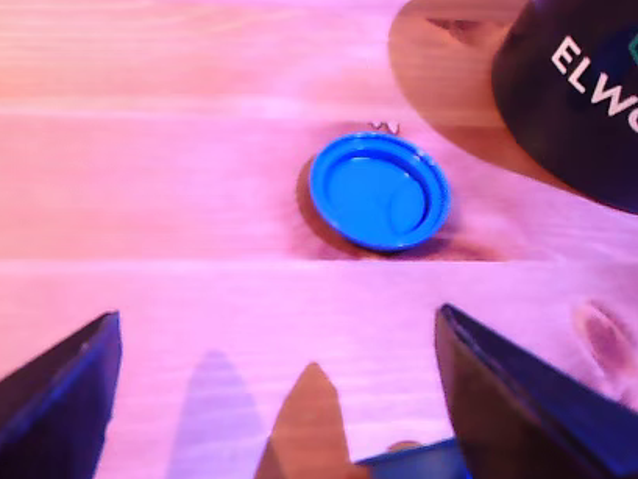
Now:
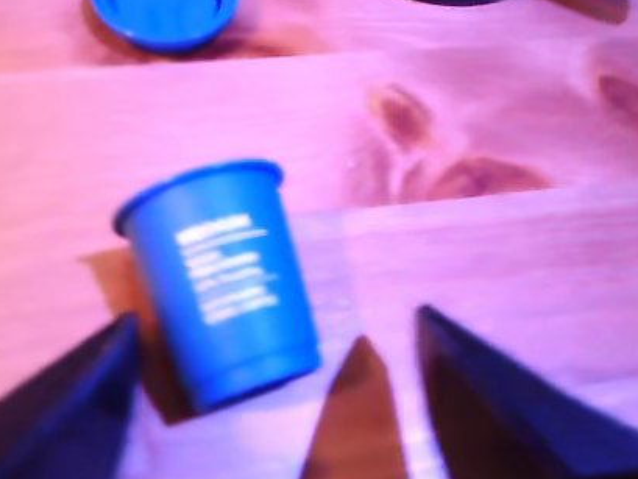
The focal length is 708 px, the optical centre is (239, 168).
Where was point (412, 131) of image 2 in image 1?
[617, 357]
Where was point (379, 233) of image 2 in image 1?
hidden
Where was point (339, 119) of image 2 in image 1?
[545, 336]
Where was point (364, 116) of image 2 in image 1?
[570, 335]
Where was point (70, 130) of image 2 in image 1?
[292, 328]
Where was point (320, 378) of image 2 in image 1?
out of view
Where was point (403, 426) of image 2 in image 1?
out of view
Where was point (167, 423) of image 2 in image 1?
out of view
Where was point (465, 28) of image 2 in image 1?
out of view
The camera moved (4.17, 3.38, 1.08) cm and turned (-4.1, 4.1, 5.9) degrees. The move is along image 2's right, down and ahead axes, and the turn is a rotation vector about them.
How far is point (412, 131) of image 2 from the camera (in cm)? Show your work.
Same point in image 1: (617, 357)
Lens distortion: small
Corrected for the turn = (617, 357) rotated by (4.1, -4.1, -5.9) degrees = (563, 263)
Shift in x = 563 - 412 = 151 px
Pixels from centre = 563 - 239 = 324 px
Depth = (focal length * move right - pixels from centre * move ahead) / shift = (708 * 4.17 - 324 * 1.08) / 151 = (2952.36 - 349.92) / 151 = 2602.44 / 151 = 17.2 cm
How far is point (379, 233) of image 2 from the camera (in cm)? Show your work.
Same point in image 1: hidden, so can't triangulate
Depth ~ 15.8 cm
